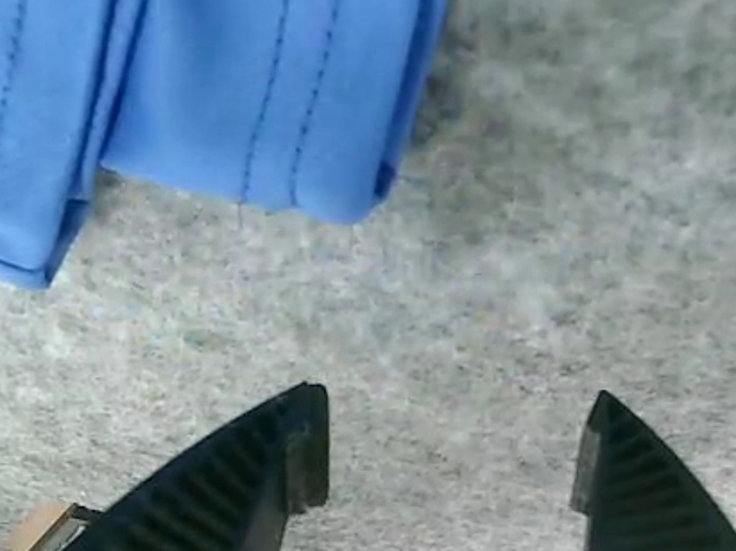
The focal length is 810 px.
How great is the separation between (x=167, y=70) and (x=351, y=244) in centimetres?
4.1

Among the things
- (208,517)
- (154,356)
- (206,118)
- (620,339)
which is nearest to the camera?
(208,517)

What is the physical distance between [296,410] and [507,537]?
0.319 ft

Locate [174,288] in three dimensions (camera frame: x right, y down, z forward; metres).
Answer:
(-0.036, 0.003, 0.152)

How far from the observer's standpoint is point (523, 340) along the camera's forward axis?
0.145 meters

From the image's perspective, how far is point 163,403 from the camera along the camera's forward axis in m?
0.179

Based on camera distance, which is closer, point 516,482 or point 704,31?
point 704,31

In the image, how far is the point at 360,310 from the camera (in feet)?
0.481

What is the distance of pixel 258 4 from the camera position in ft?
0.348

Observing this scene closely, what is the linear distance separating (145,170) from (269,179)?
0.021 m

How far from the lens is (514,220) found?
0.126 m

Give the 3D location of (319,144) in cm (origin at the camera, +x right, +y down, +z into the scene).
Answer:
(-0.7, -1.9, 11.5)

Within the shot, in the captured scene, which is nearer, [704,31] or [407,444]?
[704,31]

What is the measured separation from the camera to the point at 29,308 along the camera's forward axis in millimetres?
164

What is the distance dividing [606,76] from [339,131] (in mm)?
37

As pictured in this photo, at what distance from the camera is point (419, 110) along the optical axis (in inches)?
4.53

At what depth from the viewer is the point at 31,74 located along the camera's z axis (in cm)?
11.7

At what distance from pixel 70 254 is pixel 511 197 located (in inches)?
3.22

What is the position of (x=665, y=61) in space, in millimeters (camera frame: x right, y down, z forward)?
(38, -28, 104)

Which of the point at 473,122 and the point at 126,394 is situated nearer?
the point at 473,122

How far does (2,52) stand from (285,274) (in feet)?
0.184

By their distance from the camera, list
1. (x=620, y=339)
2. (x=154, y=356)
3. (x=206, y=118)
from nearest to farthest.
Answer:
(x=206, y=118) < (x=620, y=339) < (x=154, y=356)

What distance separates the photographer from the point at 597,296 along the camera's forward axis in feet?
0.440
